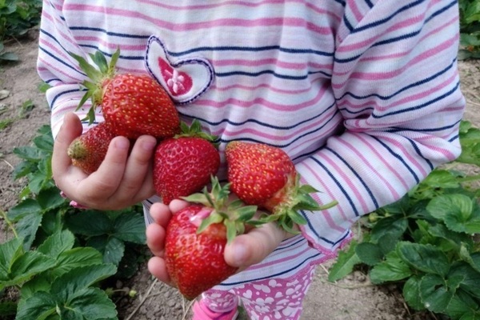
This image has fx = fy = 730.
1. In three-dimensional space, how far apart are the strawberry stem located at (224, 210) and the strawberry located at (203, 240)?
0.020 meters
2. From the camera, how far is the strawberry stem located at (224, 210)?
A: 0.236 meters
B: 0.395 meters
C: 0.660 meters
B
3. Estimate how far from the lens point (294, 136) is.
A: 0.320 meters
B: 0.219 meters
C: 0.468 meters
C
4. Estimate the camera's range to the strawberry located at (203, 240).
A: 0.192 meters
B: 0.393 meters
B
